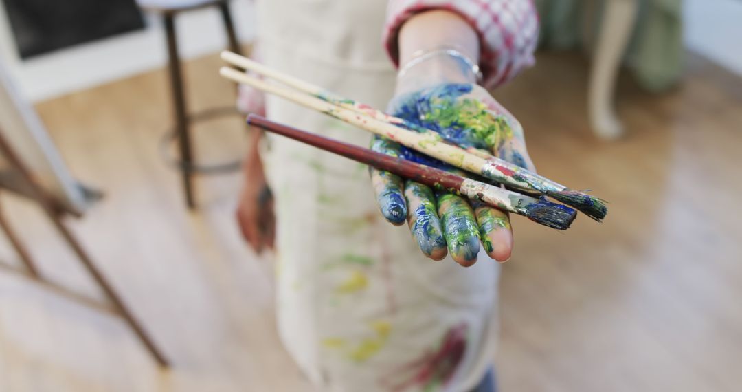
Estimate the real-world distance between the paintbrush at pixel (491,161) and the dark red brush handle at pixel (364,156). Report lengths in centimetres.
10.3

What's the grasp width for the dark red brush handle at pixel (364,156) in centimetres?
1.1

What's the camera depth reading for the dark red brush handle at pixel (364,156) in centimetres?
75.7

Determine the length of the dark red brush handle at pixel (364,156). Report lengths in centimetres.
18.0

